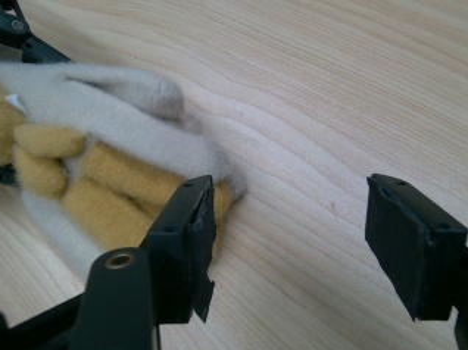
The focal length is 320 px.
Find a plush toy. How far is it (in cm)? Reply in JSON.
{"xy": [86, 122], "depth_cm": 14.1}
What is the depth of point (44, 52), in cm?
17.0
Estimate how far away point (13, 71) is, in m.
0.153
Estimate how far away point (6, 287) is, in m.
0.155
